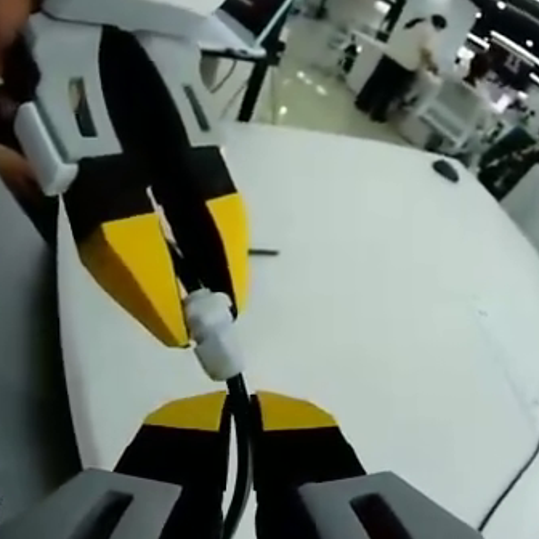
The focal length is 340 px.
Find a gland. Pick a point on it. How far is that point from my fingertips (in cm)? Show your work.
Where the fingertips would meet: pixel (237, 383), depth ≈ 12.5 cm
Gland: pixel (209, 328), depth ≈ 10.8 cm
Ahead = object depth - fingertip depth = 10.8 - 12.5 = -1.7 cm
Right of the fingertips ≈ -1.0 cm
Down from the fingertips ≈ -2.9 cm
Total distance = sqrt(ahead^2 + right^2 + down^2) = sqrt((-1.7)^2 + (-1.0)^2 + (-2.9)^2) = 3.5 cm
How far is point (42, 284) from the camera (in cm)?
31.1
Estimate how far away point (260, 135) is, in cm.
64.2
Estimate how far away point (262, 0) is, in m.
0.54
